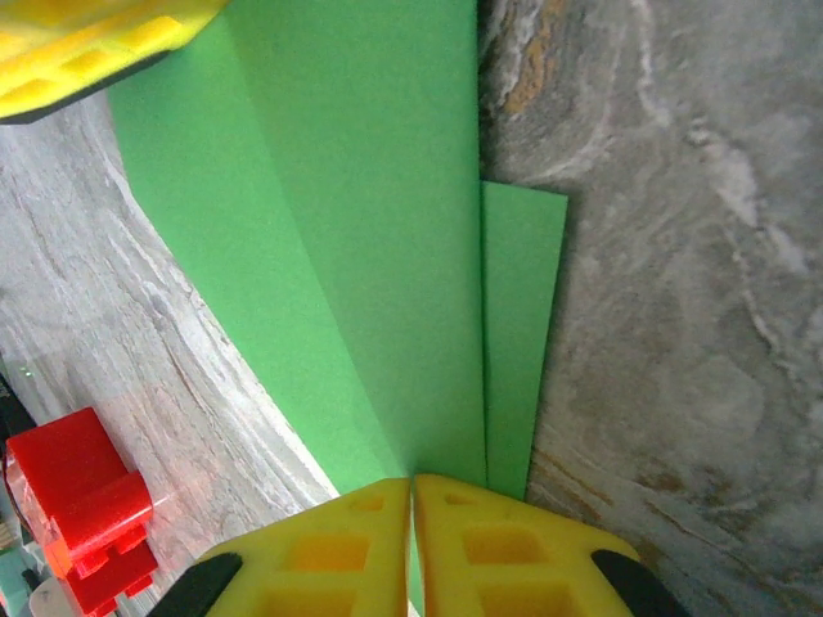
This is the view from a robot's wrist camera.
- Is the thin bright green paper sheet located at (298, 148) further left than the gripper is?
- yes
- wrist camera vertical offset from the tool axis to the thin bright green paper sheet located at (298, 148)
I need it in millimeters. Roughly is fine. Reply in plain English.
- Looking through the wrist camera, the vertical separation between the gripper's forward line and the thin bright green paper sheet located at (298, 148) is 61 millimeters up.
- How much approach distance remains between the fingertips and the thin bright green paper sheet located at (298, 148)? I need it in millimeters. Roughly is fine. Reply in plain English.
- The gripper's remaining advance to be level with the thin bright green paper sheet located at (298, 148) is 15 millimeters.
